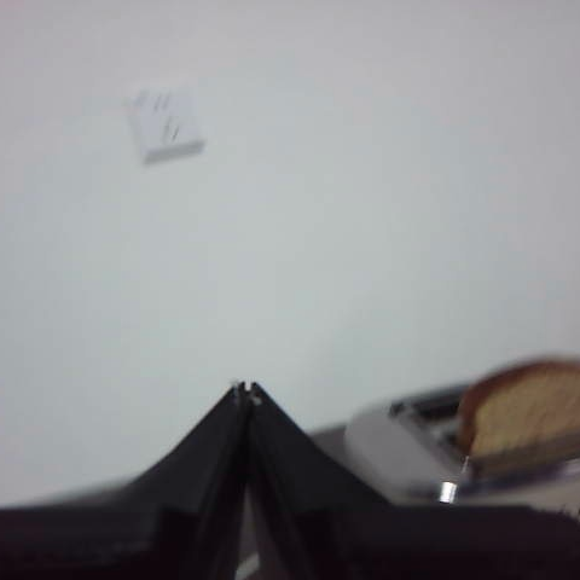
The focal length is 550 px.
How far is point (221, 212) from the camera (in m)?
0.773
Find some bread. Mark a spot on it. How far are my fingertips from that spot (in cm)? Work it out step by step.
Where the fingertips would meet: at (245, 401), depth ≈ 13.3 cm
Bread: at (533, 404), depth ≈ 35.3 cm
Forward = object depth - fingertip depth = 35.3 - 13.3 = 22.0 cm
Right of the fingertips ≈ 18.4 cm
Down from the fingertips ≈ 4.6 cm
Total distance = √(forward² + right² + down²) = √(22.0² + 18.4² + 4.6²) = 29.0 cm
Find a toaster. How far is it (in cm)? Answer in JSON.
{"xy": [401, 450], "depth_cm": 39.1}
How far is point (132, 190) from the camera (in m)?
0.753
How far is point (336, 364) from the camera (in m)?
0.835
